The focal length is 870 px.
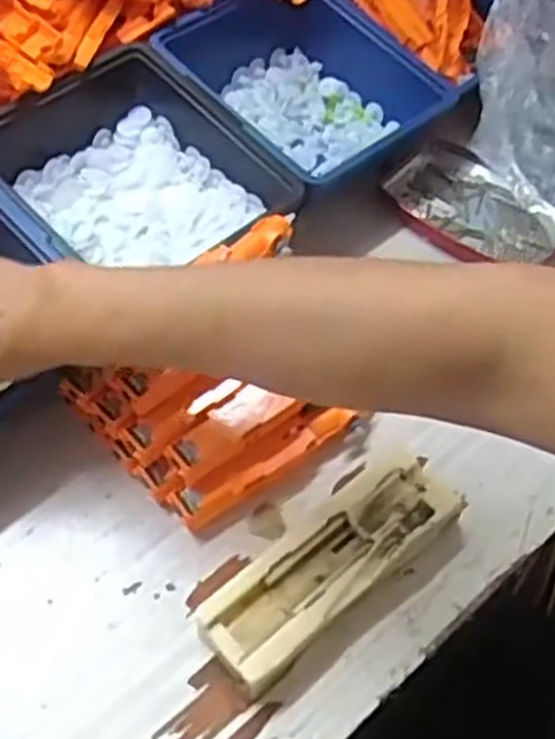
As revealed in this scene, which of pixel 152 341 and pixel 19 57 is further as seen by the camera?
pixel 19 57

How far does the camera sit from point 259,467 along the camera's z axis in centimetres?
45.4

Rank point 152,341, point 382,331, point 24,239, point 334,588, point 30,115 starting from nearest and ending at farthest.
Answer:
point 382,331
point 152,341
point 334,588
point 24,239
point 30,115

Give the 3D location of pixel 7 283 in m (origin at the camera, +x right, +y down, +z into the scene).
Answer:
(-0.128, -0.041, 0.404)

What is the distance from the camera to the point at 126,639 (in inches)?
16.46

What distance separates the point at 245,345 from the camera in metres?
0.365

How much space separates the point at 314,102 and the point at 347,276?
331 millimetres

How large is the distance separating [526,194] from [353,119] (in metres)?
0.141

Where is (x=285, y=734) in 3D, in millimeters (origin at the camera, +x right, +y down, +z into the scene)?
(3, 163, 398)

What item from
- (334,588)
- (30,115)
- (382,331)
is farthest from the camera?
(30,115)

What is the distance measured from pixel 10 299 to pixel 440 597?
0.835 ft

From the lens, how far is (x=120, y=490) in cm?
46.0

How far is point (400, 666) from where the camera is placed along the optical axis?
0.418 m

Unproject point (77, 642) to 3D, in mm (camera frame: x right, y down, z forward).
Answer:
(-95, 129, 417)

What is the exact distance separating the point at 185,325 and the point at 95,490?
136 mm

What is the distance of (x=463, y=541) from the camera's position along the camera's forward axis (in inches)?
17.94

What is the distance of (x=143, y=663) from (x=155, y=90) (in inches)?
14.05

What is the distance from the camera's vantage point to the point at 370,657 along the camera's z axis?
1.374ft

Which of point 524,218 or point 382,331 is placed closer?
point 382,331

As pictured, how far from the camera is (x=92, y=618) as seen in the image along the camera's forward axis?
42.2 cm

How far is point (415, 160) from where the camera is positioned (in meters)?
0.607

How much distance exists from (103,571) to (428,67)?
1.305ft

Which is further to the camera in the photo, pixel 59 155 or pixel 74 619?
pixel 59 155
